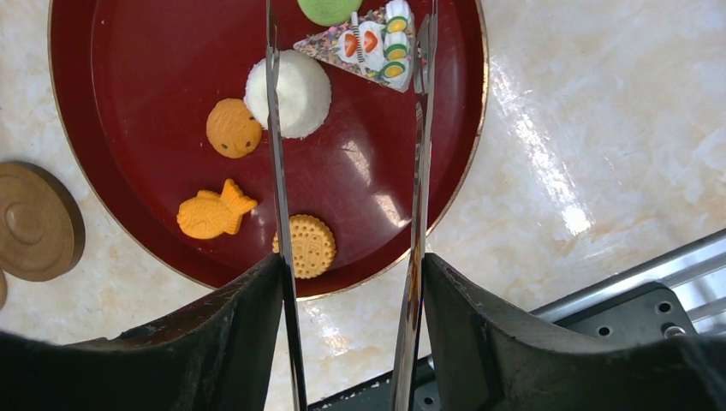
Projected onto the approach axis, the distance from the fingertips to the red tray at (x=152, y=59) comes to 17.8 cm.
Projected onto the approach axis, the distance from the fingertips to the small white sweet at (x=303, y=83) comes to 12.8 cm.
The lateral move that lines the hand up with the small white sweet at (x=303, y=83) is 3.3 cm to the left.
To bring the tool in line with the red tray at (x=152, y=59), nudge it left.
